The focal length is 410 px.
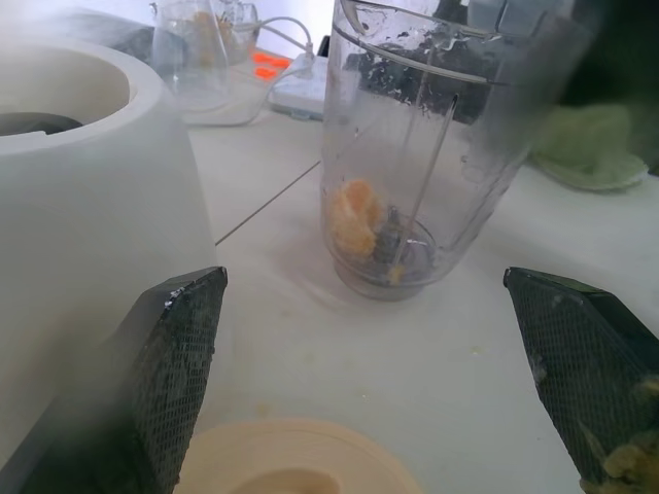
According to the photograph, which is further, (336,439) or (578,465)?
(336,439)

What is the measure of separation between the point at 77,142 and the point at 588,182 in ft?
1.697

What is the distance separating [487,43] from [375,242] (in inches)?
4.82

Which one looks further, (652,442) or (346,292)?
(346,292)

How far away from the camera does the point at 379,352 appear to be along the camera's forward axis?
253 millimetres

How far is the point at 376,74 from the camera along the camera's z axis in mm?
184

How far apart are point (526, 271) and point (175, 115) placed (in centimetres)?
12.9

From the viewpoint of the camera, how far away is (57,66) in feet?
0.517

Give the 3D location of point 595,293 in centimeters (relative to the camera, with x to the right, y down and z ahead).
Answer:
(4.9, 0.8, 7.4)

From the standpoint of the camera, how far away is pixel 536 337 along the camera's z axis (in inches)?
3.37

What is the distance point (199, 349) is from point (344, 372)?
6.69 inches

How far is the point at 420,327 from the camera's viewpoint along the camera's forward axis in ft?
0.899

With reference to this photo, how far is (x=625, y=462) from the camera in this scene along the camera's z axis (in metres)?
0.062

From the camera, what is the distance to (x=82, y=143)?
0.108m

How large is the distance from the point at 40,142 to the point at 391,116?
139 mm

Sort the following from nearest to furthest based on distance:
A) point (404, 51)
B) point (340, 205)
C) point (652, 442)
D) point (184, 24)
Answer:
point (652, 442)
point (404, 51)
point (340, 205)
point (184, 24)

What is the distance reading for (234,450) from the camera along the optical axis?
174 millimetres

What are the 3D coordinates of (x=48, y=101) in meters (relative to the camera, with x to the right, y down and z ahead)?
(-0.109, -0.058, 0.157)

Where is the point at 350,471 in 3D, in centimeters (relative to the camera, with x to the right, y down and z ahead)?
(1.0, 9.6, 17.2)

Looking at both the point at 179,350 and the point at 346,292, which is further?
the point at 346,292

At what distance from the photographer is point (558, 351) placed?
78mm

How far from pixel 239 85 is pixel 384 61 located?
42.1 centimetres

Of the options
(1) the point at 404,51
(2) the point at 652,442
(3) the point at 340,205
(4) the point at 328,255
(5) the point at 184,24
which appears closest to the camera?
(2) the point at 652,442
